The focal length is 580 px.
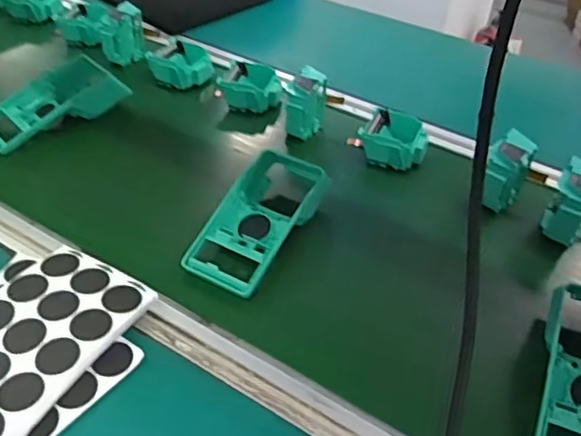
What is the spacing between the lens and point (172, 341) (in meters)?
0.524

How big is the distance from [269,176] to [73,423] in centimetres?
35.8

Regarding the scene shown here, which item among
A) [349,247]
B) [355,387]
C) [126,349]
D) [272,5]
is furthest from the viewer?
[272,5]

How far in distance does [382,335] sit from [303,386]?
111 mm

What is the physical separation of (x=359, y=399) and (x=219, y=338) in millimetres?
150

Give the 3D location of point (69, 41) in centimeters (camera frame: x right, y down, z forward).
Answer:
(-36.0, -28.9, 95.1)

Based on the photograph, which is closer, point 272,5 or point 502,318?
point 502,318

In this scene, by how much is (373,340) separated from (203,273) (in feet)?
0.596

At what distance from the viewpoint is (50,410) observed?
0.455 metres

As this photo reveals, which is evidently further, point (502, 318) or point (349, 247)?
point (349, 247)

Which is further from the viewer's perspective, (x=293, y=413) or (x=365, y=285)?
(x=365, y=285)

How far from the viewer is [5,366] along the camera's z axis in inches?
18.32

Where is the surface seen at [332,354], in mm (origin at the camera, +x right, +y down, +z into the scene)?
(42, 137, 586)

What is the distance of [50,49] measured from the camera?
95.2 cm

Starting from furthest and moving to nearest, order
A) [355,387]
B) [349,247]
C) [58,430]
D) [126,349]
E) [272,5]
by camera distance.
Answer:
[272,5] > [349,247] > [355,387] > [126,349] > [58,430]

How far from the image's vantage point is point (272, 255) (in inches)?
22.96

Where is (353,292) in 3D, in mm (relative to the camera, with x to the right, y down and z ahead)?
(65, 77, 597)

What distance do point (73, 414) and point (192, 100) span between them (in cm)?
51.5

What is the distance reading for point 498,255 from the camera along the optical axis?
63.0cm

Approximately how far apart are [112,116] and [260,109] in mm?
208

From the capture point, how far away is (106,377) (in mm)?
487

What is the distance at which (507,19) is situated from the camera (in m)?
0.219

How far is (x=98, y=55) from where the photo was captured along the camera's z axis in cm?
90.8
